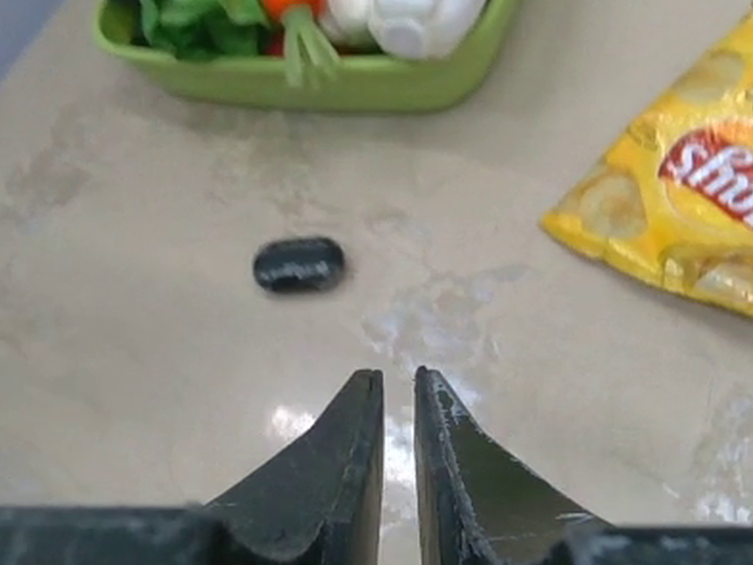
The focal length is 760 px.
(1) Tell me the gap between the fingertips and the small dark rounded earbud at 299,265.
Solution: 15 in, roughly.
